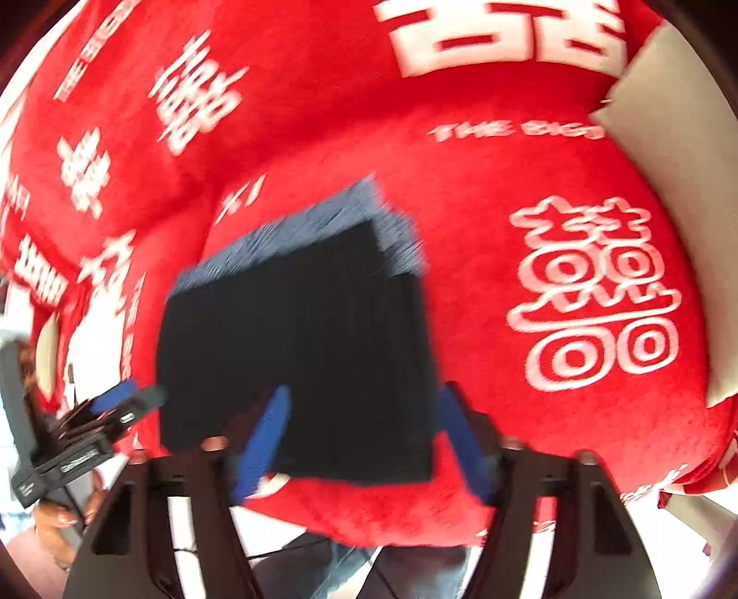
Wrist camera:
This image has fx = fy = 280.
Quick one: pixel <356, 138> nearer the lens than pixel <342, 264>? -> No
Does the camera see pixel <610, 274> from a shorter distance than pixel <208, 151>? -> Yes
What is the depth value of pixel <252, 266>, in millimeters? Digits only. -> 217
which is deeper pixel <211, 207> or pixel <422, 230> -> pixel <211, 207>
Give the 3D distance separating pixel <356, 138> and pixel <211, 207>. Report lengths in millimeters. Digits only. -> 282
Measure pixel <610, 274> to pixel <252, 266>, straight line. Report lengths in millimeters. Digits only. -> 307
Not the pixel distance, the real one: how far is pixel <342, 264> from pixel <422, 230>, in millimeters? Digits only. -> 107
